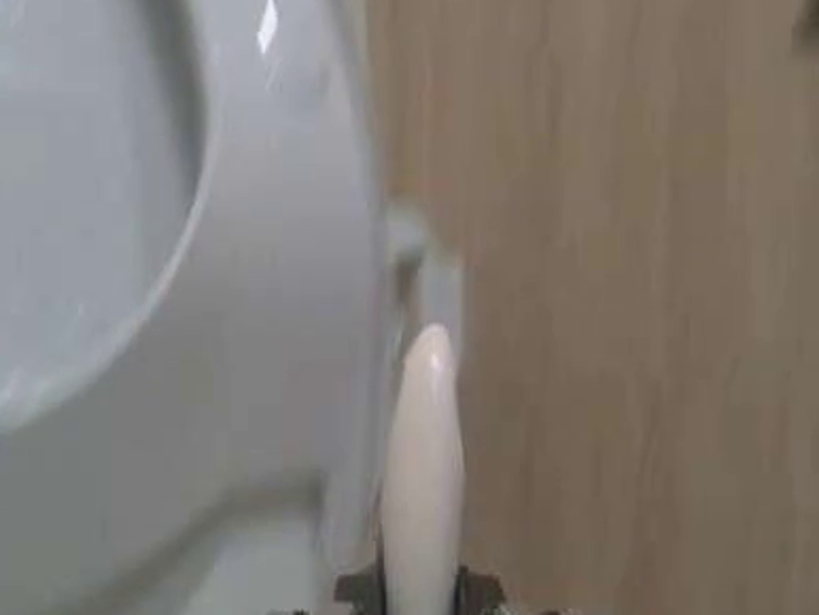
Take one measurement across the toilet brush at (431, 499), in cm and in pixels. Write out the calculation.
Real size ≈ 2.1 cm
Opposite edges: (382, 499), (463, 499)
Size in pixels = 463 - 382 = 81 px
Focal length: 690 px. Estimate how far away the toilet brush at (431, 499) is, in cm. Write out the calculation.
Distance from the camera = focal length · real size / size in pixels = 690 · 2.1 / 81 = 17.9 cm
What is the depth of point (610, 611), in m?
0.583
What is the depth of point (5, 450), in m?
0.242
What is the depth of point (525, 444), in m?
0.655
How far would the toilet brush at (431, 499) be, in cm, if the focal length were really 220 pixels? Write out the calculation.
Distance from the camera = focal length · real size / size in pixels = 220 · 2.1 / 81 = 5.7 cm
